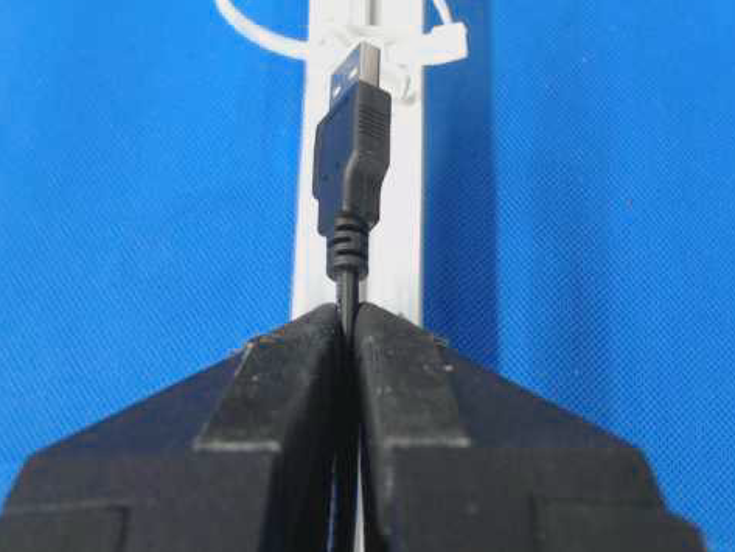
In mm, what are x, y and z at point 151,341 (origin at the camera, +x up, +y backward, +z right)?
(-16, -247, -53)

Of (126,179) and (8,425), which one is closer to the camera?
(8,425)

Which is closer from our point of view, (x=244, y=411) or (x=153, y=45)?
(x=244, y=411)

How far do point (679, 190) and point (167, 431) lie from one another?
0.719 ft

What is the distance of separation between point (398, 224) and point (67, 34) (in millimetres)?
116

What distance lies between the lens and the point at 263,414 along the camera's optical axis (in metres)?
0.092

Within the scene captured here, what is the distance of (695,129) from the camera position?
0.284 m

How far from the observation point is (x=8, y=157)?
265 millimetres

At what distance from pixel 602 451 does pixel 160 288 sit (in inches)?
7.38

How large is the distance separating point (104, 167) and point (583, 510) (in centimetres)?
21.6

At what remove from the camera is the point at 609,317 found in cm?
25.8

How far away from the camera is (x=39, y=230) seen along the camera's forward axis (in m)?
0.256

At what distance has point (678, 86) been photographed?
29.0cm

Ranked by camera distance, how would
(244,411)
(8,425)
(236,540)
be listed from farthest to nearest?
(8,425)
(244,411)
(236,540)

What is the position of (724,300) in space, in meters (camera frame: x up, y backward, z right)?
(-0.006, -0.262, 0.092)

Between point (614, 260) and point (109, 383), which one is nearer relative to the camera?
point (109, 383)

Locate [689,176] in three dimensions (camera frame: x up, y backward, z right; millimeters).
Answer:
(27, -278, 88)

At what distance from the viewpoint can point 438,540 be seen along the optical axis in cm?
6.9

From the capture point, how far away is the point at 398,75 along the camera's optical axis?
24.1 centimetres

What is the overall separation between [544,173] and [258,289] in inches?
3.31

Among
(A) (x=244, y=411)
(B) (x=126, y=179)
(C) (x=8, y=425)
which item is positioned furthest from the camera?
(B) (x=126, y=179)

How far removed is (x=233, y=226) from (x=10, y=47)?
0.273 feet

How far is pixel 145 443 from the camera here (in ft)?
0.266
